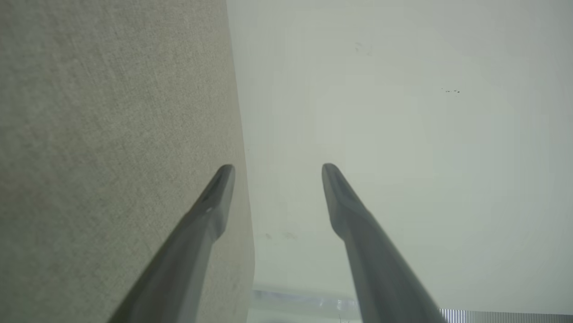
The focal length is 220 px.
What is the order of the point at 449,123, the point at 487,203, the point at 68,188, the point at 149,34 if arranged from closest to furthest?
the point at 68,188 < the point at 149,34 < the point at 449,123 < the point at 487,203

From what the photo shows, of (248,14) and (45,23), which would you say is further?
(248,14)

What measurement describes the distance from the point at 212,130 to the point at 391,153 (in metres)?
0.561

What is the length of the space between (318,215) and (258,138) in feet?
1.260

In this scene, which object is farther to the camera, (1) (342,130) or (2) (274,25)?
(1) (342,130)

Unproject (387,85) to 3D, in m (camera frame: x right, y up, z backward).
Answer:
(0.251, 0.192, -0.546)

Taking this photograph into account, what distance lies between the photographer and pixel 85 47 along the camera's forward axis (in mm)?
109

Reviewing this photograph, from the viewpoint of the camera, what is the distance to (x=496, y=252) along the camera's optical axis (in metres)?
0.849

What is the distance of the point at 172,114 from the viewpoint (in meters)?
0.184

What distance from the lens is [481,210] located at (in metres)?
0.741

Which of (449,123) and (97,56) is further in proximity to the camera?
(449,123)

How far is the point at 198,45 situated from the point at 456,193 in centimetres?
84.0

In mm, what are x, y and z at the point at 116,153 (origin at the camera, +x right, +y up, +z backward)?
(-107, 5, -135)

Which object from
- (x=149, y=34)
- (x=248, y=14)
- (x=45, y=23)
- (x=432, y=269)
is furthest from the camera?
(x=432, y=269)

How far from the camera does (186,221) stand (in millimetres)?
74

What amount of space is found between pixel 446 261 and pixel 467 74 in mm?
793

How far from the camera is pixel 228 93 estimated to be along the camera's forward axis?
1.002 feet

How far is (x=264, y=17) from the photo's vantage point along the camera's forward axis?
0.484 m

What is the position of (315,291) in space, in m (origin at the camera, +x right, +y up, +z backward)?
(0.148, -0.668, -1.140)

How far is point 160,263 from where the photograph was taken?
6.1 centimetres

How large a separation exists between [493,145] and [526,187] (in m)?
0.231

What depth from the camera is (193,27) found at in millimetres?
207

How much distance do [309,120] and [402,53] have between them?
27.6 centimetres
